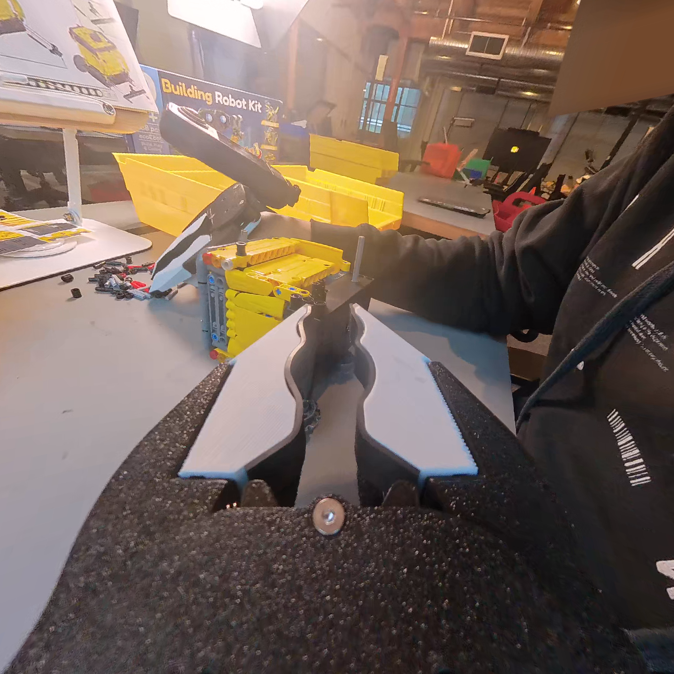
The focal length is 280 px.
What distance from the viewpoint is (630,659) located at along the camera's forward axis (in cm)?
4.0

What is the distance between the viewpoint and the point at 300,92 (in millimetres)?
760

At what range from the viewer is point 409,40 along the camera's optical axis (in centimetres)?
466.1

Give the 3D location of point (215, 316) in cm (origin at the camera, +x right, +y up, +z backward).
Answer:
(-8.8, 1.5, -20.5)

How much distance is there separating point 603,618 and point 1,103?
49.1cm

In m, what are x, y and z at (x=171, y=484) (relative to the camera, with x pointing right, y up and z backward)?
(-0.036, -0.032, -0.061)

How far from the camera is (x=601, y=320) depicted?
0.676 feet

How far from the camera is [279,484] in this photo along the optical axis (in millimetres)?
76

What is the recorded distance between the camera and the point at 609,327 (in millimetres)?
202

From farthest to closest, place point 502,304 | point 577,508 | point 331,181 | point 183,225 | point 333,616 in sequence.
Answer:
point 331,181 > point 183,225 > point 502,304 > point 577,508 > point 333,616

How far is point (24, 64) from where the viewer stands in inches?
11.04

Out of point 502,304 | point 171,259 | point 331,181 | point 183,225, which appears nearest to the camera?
point 171,259

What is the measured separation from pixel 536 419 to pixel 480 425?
0.765 feet

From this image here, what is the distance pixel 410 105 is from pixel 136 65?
5874 millimetres

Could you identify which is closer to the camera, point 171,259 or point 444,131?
point 171,259

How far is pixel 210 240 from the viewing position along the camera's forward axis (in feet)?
0.937

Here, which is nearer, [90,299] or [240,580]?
[240,580]

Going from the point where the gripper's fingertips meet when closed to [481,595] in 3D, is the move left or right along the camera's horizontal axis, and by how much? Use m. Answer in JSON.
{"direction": "right", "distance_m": 0.022}

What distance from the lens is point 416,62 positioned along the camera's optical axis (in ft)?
15.672

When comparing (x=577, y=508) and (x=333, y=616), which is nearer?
(x=333, y=616)

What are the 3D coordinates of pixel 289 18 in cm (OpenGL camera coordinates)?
(-9.4, 62.5, -55.4)

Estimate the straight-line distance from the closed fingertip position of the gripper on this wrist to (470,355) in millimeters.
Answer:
259

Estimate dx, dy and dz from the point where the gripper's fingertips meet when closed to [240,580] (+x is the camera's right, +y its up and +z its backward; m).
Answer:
(-0.015, -0.053, 0.108)

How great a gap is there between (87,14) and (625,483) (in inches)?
26.06

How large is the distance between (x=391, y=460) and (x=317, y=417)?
0.505ft

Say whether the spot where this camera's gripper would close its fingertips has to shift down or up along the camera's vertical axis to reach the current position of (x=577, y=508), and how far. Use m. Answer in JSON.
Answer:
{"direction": "down", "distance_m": 0.124}

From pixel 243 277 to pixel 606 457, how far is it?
10.24 inches
